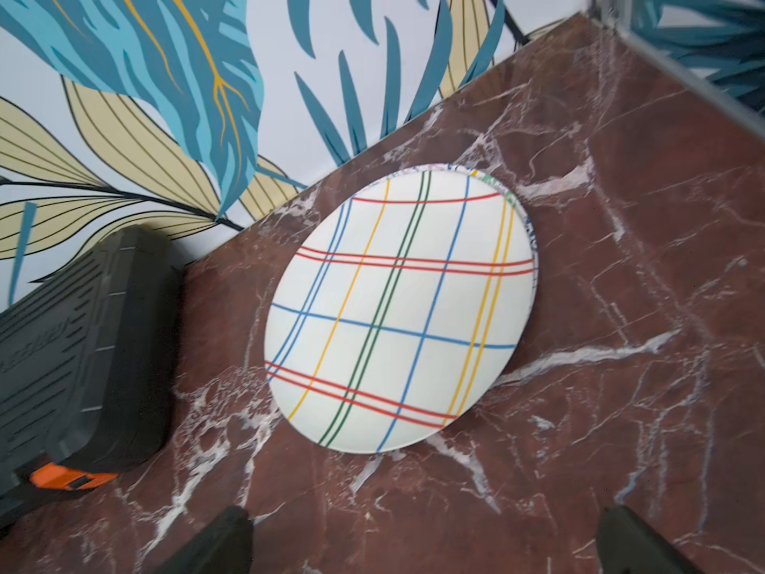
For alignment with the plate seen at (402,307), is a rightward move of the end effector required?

nope

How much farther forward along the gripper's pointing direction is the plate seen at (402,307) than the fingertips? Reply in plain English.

The forward offset of the plate seen at (402,307) from the gripper's fingertips along the tool axis is 22.3 cm.

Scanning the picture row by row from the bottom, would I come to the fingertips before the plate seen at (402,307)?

Yep.

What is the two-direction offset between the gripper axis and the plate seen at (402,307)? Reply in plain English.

The alignment correction needed for the plate seen at (402,307) in gripper coordinates is 2.1 cm to the left and 4.7 cm down.

